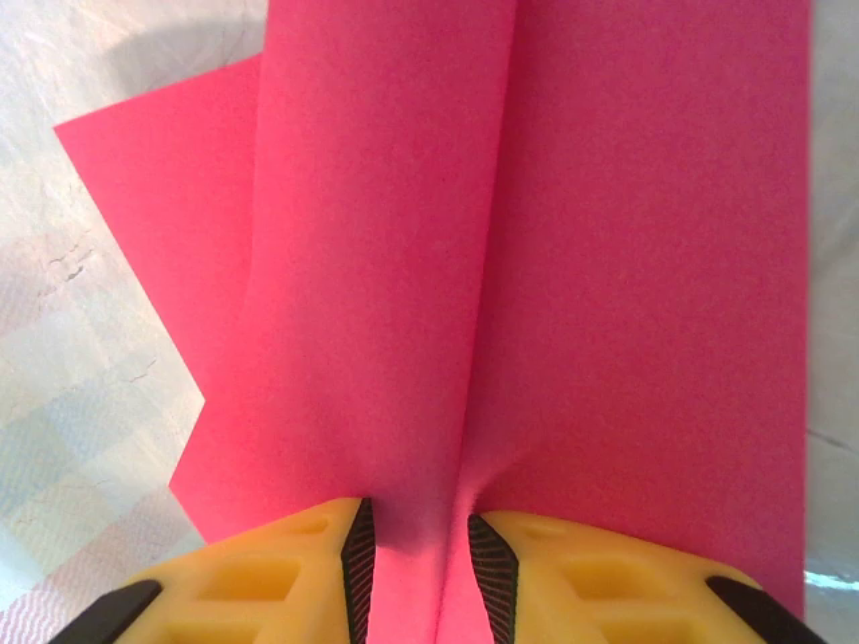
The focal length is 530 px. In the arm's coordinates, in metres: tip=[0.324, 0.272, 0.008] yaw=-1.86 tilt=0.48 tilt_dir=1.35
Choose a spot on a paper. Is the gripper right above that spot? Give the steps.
Paper: at (631, 383)
Where the gripper would land: (431, 522)
Error right in the picture ~ 0.028 m
Error up in the picture ~ 0.039 m
Picture right, in the arm's axes = (cos(yaw), sin(yaw)) = (cos(-1.86), sin(-1.86)) = (-0.285, -0.958)
Picture up, in the arm's axes = (-sin(yaw), cos(yaw)) = (0.958, -0.285)
Move = error right * picture right + error up * picture up = 0.028 * (-0.285, -0.958) + 0.039 * (0.958, -0.285) = (0.029, -0.038) m
Target = tip + move = (0.324, 0.272) + (0.029, -0.038) = (0.353, 0.234) m
Distance to move = sqrt(0.029**2 + (-0.038)**2) = 0.048 m
Lined up (within 0.02 m)? 0.048 >= 0.02, so no
